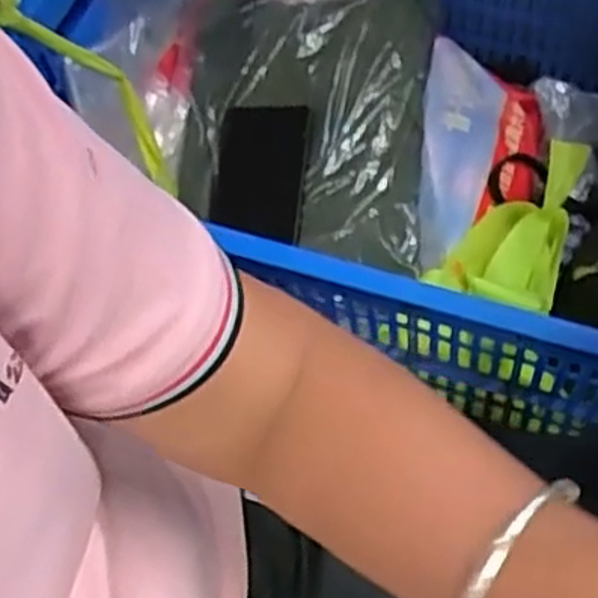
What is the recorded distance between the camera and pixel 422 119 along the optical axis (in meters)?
0.84

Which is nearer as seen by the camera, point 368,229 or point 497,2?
point 368,229

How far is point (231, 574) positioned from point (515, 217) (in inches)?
19.13

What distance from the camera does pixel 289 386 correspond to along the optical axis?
1.166 feet

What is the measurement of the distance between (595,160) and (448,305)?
0.40 meters

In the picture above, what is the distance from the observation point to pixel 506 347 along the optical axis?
651 mm

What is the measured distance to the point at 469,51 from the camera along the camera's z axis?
36.17 inches

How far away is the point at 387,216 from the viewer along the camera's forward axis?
790mm

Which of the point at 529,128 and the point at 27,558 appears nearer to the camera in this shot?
the point at 27,558

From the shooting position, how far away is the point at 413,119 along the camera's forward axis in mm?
829

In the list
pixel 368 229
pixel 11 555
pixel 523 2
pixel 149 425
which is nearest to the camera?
pixel 11 555

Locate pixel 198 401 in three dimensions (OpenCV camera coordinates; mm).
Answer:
(-38, 39, 358)

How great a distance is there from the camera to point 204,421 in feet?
1.18

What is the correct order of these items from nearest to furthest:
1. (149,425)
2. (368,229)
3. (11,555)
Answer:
(11,555) → (149,425) → (368,229)

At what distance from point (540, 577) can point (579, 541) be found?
2.2cm

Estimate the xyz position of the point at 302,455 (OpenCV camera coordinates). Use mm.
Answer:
(1, 60, 358)

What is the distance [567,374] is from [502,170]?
27.2 centimetres

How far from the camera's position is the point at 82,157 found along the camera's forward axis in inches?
11.27

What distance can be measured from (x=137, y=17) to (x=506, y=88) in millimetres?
354

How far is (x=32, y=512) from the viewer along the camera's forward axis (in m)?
0.28

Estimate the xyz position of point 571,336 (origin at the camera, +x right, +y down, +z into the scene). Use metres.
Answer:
(0.174, 0.024, 0.585)

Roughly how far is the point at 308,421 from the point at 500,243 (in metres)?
0.49

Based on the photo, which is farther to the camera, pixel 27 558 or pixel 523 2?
pixel 523 2
